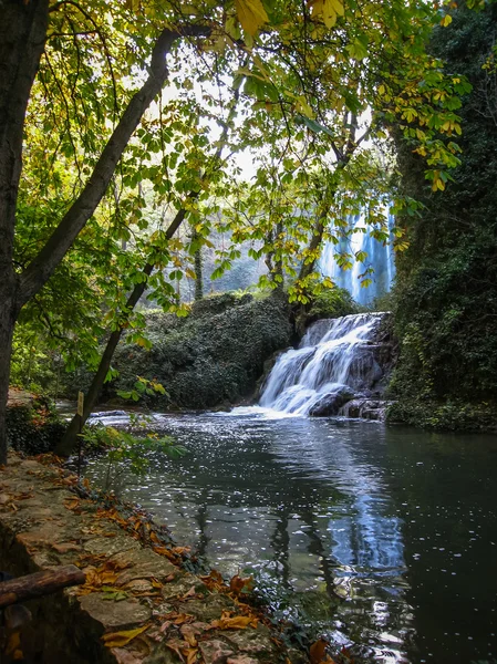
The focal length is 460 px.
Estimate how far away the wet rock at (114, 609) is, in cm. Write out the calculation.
Endpoints: (79, 605), (150, 618)
True size: about 28.9 cm
Apparent size = sqrt((150 - 79)^2 + (618 - 605)^2) = 72 px
Distance = focal length * true size / apparent size = 460 * 28.9 / 72 = 184.6 cm
